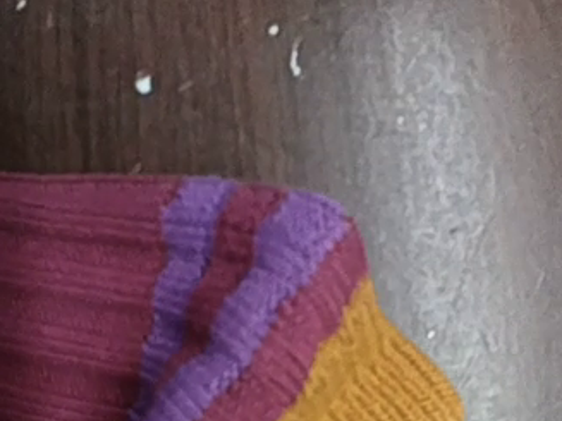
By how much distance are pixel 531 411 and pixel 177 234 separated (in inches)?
3.08

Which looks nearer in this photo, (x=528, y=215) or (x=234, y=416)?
(x=234, y=416)

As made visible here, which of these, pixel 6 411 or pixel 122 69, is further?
pixel 122 69

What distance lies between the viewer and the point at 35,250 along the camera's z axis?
0.097 m

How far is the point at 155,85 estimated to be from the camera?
11.2cm

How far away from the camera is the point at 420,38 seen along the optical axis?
0.119m

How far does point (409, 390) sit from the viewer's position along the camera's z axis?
3.73 inches

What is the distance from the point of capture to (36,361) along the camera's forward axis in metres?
0.093

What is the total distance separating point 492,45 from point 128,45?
0.078 metres

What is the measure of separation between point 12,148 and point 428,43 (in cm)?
8.9

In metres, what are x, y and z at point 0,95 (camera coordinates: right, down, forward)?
(-0.057, -0.025, 0.109)

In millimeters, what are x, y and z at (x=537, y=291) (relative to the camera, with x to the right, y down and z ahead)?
(53, 15, 110)

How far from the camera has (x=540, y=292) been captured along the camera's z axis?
0.111 meters

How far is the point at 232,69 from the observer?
0.373 ft

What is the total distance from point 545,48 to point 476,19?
18 mm

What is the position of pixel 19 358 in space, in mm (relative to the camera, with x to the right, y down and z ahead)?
(-46, 26, 93)

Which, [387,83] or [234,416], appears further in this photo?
[387,83]

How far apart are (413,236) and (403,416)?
0.114 ft

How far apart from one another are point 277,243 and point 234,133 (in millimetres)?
31

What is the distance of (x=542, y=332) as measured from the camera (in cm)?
10.9

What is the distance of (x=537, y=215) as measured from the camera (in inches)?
4.47
